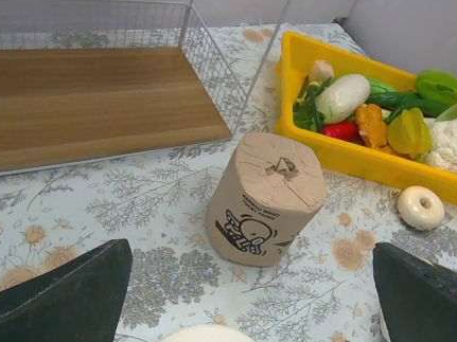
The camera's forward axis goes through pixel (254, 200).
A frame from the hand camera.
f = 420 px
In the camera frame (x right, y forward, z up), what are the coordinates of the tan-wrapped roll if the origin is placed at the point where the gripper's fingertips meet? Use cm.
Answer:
(1.7, 24.8, 2.6)
